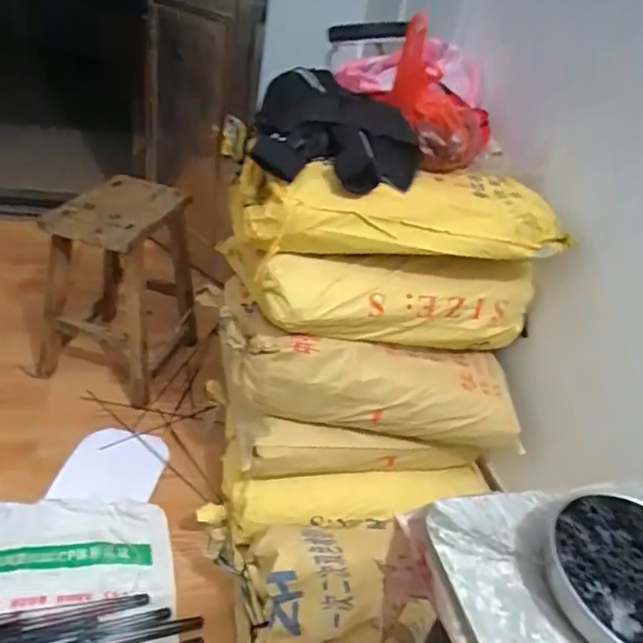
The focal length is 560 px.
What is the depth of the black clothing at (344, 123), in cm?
104.6
